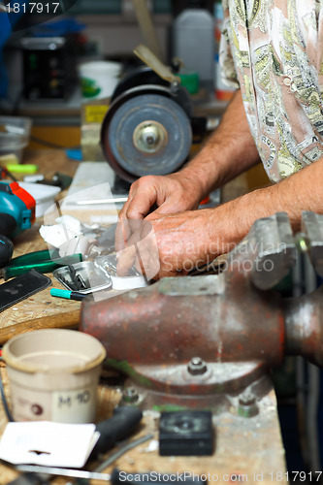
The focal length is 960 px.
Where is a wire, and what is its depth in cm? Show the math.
Pixel: (122, 451)
Edges: (95, 469), (152, 435)
Span in pixels = sqrt((152 - 95)^2 + (469 - 435)^2) = 66 px
Physical span ≈ 8.5 cm
Distance from the camera = focal length * physical span / span in pixels = 960 * 8.5 / 66 = 123.6 cm
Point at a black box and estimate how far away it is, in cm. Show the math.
Pixel: (186, 434)
Edges: (159, 435), (212, 433)
Span in pixels = sqrt((212 - 159)^2 + (435 - 433)^2) = 53 px
Physical span ≈ 6.7 cm
Distance from the camera = focal length * physical span / span in pixels = 960 * 6.7 / 53 = 121.4 cm
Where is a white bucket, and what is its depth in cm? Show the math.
Pixel: (99, 79)
Edges: (81, 91), (120, 63)
Span in pixels = sqrt((120 - 81)^2 + (91 - 63)^2) = 48 px
Physical span ≈ 12.7 cm
Distance from the camera = focal length * physical span / span in pixels = 960 * 12.7 / 48 = 254.0 cm
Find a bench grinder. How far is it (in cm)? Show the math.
Pixel: (148, 122)
Edges: (132, 181), (158, 60)
Span in pixels = sqrt((158 - 132)^2 + (181 - 60)^2) = 124 px
Physical span ≈ 23.7 cm
Distance from the camera = focal length * physical span / span in pixels = 960 * 23.7 / 124 = 183.5 cm
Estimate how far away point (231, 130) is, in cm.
187.7
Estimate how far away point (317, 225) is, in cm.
129.7
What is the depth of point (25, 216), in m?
1.673
